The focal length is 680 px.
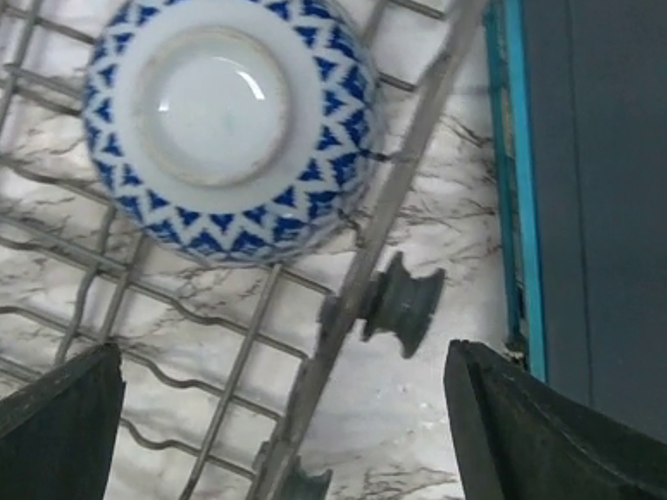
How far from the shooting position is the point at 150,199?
228 mm

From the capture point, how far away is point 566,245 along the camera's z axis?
0.238 metres

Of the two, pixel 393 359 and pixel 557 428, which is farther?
pixel 393 359

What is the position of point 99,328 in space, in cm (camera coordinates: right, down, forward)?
(-10.1, 3.4, 28.8)

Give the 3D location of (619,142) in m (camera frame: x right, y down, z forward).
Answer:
(0.097, -0.037, 0.234)

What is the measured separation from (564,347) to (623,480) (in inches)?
6.93

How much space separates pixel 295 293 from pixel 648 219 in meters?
0.138

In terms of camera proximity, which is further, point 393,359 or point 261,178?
point 393,359

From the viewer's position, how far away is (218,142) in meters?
0.215

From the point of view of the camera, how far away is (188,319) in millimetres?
288

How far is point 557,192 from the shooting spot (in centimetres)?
23.6

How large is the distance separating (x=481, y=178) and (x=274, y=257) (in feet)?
0.307

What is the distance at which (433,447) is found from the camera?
29.4 centimetres

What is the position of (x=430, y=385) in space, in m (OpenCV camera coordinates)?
(0.041, 0.058, 0.291)

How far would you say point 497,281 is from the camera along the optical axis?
0.285m

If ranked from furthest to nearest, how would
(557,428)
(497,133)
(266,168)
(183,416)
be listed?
(183,416), (497,133), (266,168), (557,428)

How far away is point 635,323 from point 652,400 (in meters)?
0.030

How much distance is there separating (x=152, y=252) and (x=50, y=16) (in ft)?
0.340

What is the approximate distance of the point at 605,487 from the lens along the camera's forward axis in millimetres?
74

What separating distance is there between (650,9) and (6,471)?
232 millimetres

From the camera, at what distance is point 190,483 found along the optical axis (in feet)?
0.962

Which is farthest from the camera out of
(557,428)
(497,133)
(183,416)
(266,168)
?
(183,416)

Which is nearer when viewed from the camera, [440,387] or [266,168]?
[266,168]
